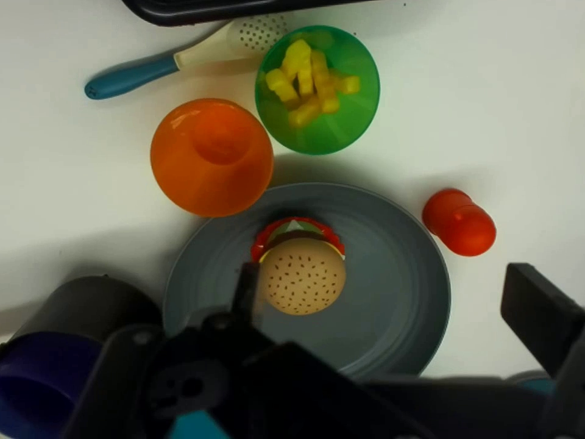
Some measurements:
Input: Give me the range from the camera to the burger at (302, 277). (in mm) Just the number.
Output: 334
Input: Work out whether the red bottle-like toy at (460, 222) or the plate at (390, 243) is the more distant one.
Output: plate
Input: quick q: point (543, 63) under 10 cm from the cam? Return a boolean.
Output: False
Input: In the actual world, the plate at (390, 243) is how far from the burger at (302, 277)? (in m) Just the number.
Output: 0.105
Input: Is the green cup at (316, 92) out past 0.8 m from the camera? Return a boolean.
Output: False
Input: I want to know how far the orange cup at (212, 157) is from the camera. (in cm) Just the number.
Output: 36.3
